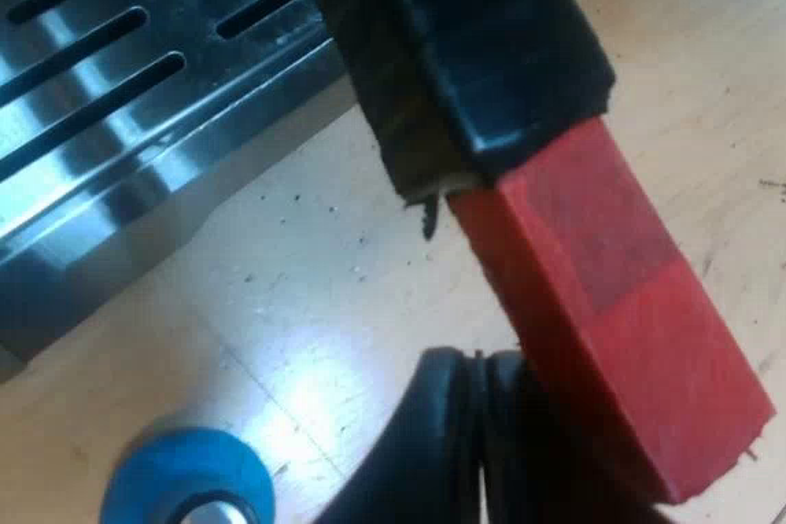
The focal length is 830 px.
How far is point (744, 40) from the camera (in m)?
0.404
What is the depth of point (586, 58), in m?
0.101
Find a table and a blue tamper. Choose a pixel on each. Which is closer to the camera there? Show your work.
Table: pixel (741, 72), depth ≈ 39.8 cm
Blue tamper: pixel (185, 483), depth ≈ 23.7 cm
Comparison: 23.7 < 39.8
Answer: blue tamper
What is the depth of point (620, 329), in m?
0.092
